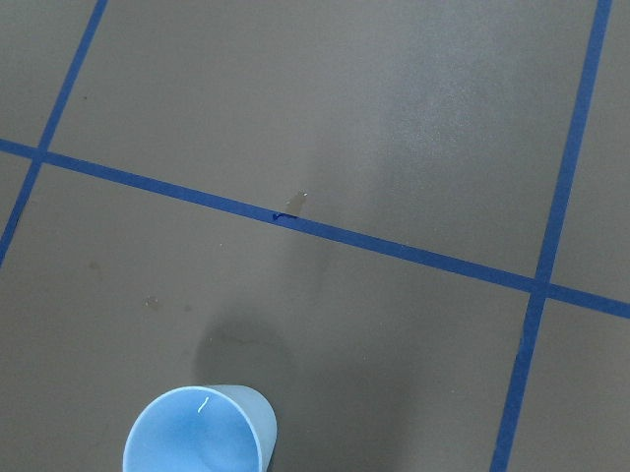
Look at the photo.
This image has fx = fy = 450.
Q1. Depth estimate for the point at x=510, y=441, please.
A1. The camera is 0.291 m from the point at x=510, y=441.

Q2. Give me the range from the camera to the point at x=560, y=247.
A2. About 0.306 m.

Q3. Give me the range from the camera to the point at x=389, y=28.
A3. Roughly 0.350 m.

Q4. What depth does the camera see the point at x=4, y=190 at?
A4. Roughly 0.373 m from the viewpoint.

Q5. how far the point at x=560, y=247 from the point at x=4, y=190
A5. Roughly 0.429 m.

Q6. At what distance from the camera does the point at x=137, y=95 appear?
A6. Roughly 0.370 m.

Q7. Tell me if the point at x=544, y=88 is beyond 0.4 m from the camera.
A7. No

